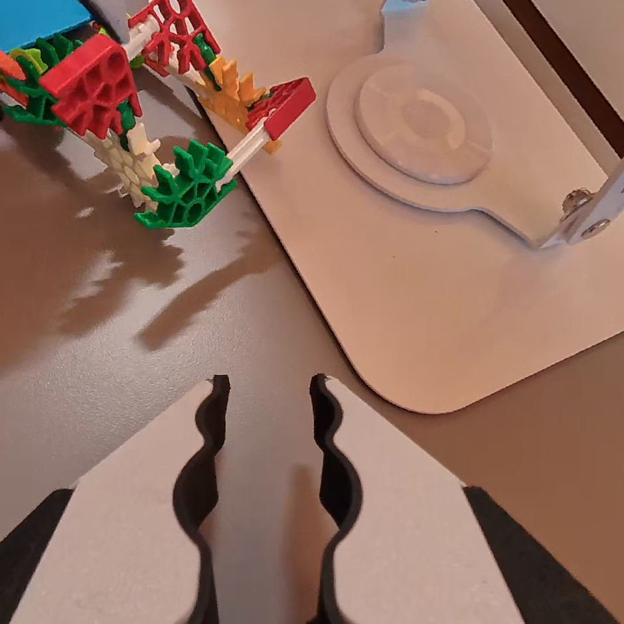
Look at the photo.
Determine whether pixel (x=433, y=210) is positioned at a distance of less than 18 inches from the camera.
yep

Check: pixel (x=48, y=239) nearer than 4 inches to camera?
nope

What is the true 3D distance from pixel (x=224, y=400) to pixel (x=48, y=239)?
Close to 3.7 inches.

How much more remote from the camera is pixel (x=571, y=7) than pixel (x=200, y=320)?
The gap is 6.9 inches.

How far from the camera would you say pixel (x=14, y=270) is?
6.8 inches or so.

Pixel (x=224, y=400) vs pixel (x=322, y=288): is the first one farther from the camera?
nope

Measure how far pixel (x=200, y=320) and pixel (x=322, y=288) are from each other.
My estimate is 1.8 inches.

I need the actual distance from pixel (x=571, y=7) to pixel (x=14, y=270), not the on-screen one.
My estimate is 13.3 inches.

